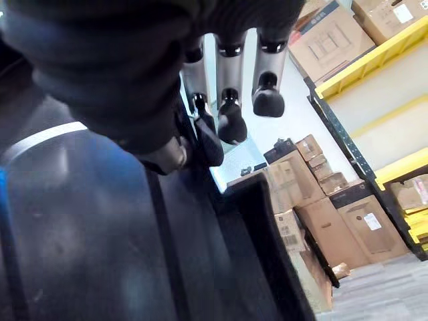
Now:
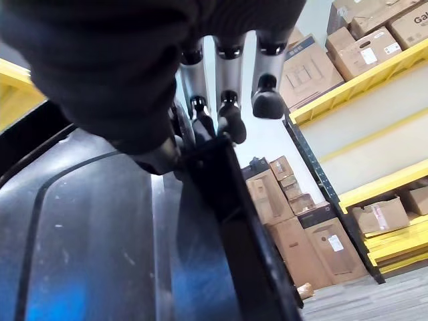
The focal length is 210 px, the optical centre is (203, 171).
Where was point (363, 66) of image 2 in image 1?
[397, 26]
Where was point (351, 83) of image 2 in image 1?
[382, 47]
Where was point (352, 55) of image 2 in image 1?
[384, 15]
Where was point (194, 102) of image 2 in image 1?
moved
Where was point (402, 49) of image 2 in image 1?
out of view
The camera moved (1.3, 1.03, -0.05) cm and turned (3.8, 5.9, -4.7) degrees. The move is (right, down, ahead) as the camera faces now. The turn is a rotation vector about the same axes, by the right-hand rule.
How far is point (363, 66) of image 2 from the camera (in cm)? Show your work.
Match in image 1: (397, 26)
Lens distortion: small
With the camera's turn undone = (397, 26) rotated by (-3.8, -5.9, 4.7) degrees = (363, 70)
Disparity in y = 70 - 66 = 4 px, too small to triangulate
Estimated depth ≈ 101.3 cm
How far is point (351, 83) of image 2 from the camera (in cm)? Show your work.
Match in image 1: (382, 47)
Lens distortion: small
With the camera's turn undone = (382, 47) rotated by (-3.8, -5.9, 4.7) degrees = (350, 86)
Disparity in y = 86 - 83 = 3 px, too small to triangulate
Estimated depth ≈ 103.1 cm
